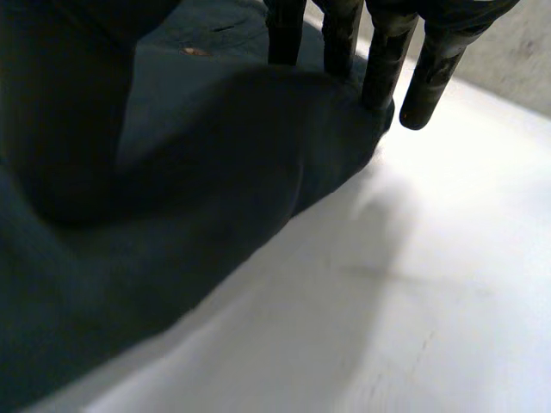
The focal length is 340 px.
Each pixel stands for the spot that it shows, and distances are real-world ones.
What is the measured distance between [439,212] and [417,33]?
464 mm

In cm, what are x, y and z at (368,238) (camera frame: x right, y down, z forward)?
(4.9, 1.8, 17.3)

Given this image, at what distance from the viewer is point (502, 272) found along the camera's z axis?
178 millimetres

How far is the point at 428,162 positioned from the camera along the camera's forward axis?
0.259 m

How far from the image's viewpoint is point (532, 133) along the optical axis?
399mm

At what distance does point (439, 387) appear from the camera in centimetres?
12.0

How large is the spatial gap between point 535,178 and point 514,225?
10.6cm

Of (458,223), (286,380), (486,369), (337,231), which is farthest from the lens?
(458,223)

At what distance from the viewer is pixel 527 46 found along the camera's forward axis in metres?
0.475

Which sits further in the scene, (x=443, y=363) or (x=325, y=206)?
(x=325, y=206)

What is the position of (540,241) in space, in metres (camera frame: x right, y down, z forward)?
(0.168, 0.024, 0.211)

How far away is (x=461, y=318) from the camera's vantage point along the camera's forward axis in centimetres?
14.7

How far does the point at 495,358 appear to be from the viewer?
0.135 meters

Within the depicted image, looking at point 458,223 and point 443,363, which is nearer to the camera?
point 443,363

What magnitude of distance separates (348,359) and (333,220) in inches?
2.92

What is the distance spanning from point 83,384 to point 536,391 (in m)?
0.159

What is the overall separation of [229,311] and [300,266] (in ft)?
0.128

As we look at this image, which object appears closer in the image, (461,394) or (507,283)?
(461,394)

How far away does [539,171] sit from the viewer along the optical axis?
30.4cm

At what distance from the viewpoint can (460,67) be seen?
0.533 metres

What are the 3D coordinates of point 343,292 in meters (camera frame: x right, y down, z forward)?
(0.030, 0.037, 0.142)

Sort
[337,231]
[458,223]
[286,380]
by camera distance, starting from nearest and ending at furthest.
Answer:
[286,380] → [337,231] → [458,223]
